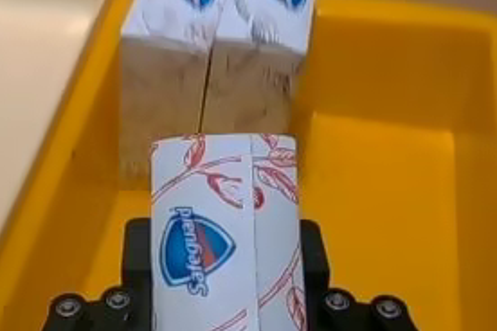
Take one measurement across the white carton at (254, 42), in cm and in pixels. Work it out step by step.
Physical size ≈ 3.4 cm
Endpoints: (216, 36), (307, 51)
Size in the image = √((307 - 216)² + (51 - 36)²) = 92 px
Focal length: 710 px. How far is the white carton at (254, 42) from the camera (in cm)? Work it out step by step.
Depth = focal length × physical size / size in the image = 710 × 3.4 / 92 = 26.2 cm
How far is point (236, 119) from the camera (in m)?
0.29
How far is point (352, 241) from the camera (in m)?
0.32
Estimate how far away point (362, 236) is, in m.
0.32
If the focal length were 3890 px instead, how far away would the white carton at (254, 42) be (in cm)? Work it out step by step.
Depth = focal length × physical size / size in the image = 3890 × 3.4 / 92 = 143.8 cm
